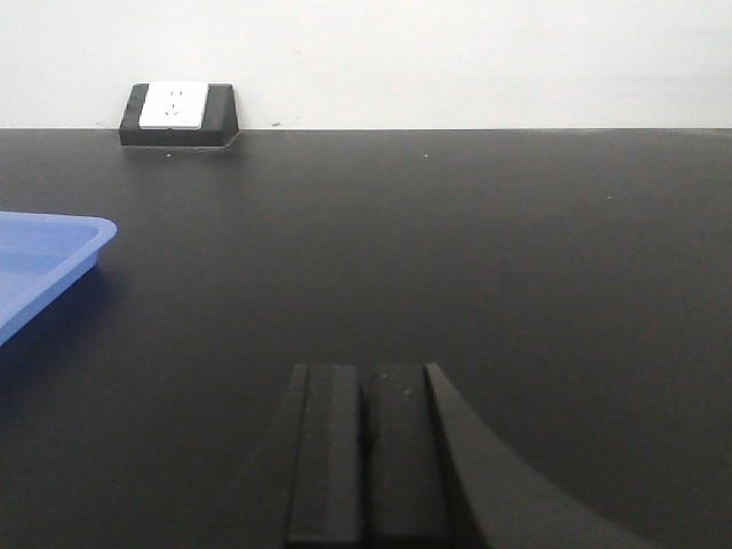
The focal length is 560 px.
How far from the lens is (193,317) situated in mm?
422

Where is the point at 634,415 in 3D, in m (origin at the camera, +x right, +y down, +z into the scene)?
(0.155, 0.092, 0.327)

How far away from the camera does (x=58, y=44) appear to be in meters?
0.83

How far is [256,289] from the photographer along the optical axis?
0.46m

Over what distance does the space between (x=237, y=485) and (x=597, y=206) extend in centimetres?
58.2

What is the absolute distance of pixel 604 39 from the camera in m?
0.80

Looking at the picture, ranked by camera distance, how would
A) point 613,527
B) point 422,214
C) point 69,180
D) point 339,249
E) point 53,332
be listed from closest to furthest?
point 613,527 → point 53,332 → point 339,249 → point 422,214 → point 69,180

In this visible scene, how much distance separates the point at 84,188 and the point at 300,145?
0.28 meters

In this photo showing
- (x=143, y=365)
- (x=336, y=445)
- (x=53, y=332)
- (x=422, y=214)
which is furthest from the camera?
(x=422, y=214)

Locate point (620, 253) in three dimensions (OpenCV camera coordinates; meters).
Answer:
(0.226, -0.003, 0.501)

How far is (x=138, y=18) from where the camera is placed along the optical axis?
31.79 inches

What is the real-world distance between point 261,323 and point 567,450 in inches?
8.72

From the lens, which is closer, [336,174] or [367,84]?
[336,174]

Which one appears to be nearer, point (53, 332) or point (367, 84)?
point (53, 332)

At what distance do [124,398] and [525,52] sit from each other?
2.320ft

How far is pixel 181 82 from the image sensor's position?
0.83 m

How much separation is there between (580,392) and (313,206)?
0.35m

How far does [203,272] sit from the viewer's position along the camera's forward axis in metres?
0.48

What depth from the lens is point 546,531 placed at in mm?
64

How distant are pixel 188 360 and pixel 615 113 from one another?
2.421 feet

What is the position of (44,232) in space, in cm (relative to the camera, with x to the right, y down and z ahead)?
(-28.6, -2.2, 50.7)

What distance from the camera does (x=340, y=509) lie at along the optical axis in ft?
0.24

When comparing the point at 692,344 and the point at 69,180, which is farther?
the point at 69,180
